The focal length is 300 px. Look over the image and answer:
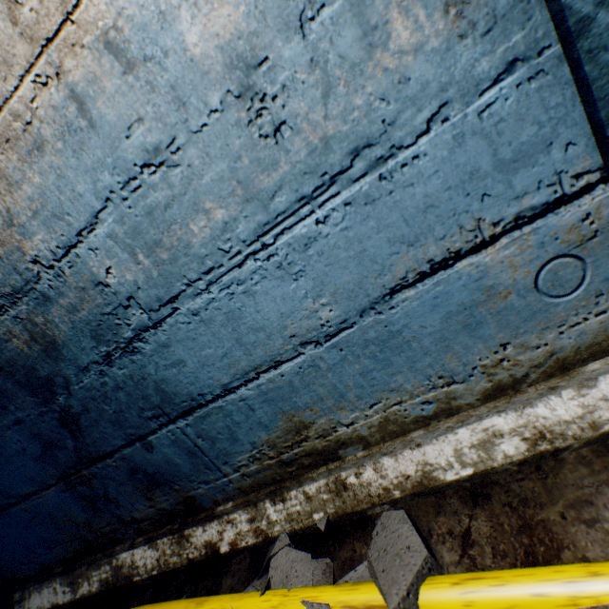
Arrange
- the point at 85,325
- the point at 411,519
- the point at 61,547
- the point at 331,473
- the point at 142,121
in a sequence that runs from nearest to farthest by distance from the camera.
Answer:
the point at 142,121, the point at 411,519, the point at 85,325, the point at 331,473, the point at 61,547

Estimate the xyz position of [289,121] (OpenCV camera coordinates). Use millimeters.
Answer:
(-35, -429, 712)

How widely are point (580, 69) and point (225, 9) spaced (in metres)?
0.73

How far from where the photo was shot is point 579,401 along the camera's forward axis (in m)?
0.85

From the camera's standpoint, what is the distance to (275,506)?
119 centimetres

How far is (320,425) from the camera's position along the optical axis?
105 centimetres

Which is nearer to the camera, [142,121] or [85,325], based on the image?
[142,121]

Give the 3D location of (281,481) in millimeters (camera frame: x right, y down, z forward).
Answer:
(-91, 693, 1188)

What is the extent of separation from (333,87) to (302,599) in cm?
137

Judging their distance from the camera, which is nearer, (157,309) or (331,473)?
(157,309)

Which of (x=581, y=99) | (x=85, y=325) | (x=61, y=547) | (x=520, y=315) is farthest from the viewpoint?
(x=61, y=547)

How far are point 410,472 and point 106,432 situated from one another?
1155 millimetres

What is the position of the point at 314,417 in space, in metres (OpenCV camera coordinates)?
(0.03, 0.39, 1.04)

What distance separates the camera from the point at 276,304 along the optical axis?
90cm

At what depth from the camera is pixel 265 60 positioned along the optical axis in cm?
67

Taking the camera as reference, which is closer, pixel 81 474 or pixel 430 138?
pixel 430 138

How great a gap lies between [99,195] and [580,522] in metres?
1.48

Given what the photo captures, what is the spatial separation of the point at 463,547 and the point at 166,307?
1.08 m

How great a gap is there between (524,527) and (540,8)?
116cm

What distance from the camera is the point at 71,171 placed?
824 mm

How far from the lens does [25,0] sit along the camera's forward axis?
0.69 meters

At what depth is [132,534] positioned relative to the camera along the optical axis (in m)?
1.46

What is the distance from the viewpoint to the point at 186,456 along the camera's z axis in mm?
1200
